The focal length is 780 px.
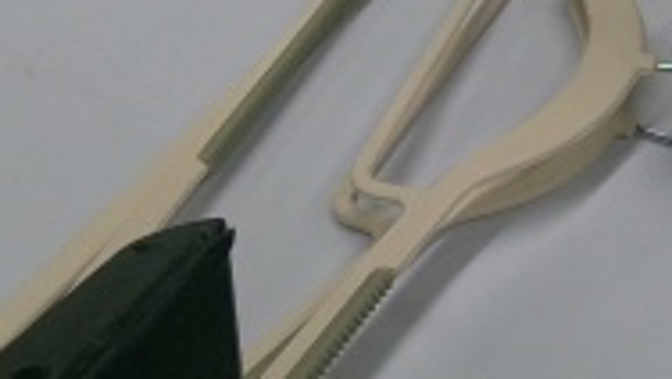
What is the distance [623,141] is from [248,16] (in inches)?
6.14

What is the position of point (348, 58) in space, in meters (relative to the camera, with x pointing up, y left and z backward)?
(0.048, -0.006, -0.293)

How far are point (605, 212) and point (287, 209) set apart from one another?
9.8 cm

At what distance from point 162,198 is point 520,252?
0.112 m

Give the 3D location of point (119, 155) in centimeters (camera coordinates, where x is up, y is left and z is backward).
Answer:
(1.1, 6.9, -27.1)

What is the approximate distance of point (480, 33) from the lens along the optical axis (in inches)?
11.58

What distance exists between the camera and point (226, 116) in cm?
27.5

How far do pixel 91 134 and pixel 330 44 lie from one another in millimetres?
90

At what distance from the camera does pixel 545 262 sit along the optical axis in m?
0.218

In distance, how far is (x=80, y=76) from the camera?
0.302 meters

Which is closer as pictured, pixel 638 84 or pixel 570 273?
pixel 570 273

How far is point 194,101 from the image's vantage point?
286 millimetres

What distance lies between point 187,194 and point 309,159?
0.039 m

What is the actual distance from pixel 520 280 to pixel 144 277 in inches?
5.94

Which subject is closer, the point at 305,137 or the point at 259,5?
the point at 305,137

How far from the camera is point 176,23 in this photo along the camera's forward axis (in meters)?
0.320

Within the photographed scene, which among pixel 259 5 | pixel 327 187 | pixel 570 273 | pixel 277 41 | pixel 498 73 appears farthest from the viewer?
pixel 259 5

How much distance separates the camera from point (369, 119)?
269 millimetres

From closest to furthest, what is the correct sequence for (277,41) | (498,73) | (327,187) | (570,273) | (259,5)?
(570,273) → (327,187) → (498,73) → (277,41) → (259,5)

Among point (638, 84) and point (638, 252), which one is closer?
point (638, 252)

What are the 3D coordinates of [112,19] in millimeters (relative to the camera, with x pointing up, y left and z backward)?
(67, 86, -326)

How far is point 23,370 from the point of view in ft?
0.224

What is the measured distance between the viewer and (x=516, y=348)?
0.201 meters
